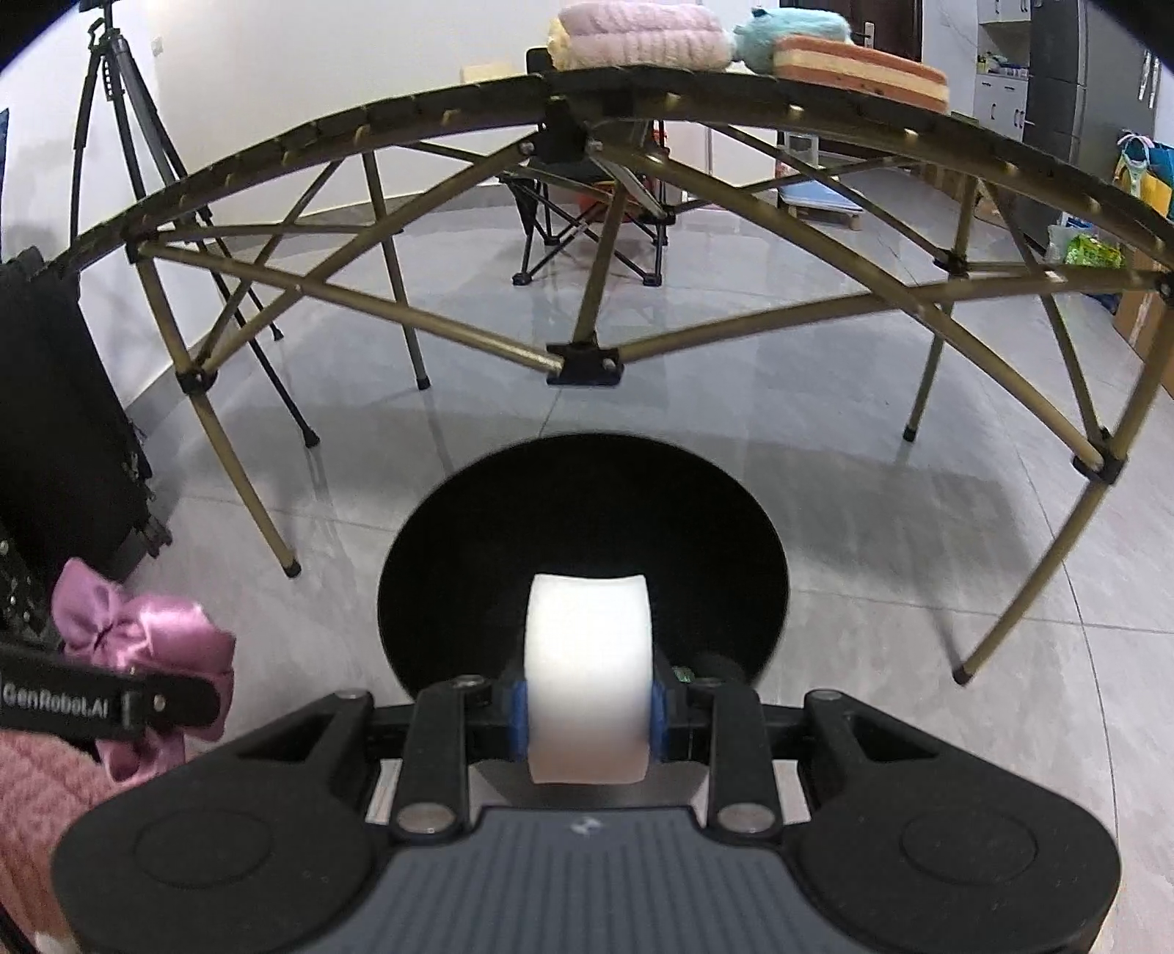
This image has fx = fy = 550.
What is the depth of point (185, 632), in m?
0.159
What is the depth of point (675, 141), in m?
1.437
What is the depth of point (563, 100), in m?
0.210
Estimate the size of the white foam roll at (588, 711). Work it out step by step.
True size: about 4.8 cm
Endpoints: (588, 580), (588, 783)
Size in the image = 783 - 580 = 203 px
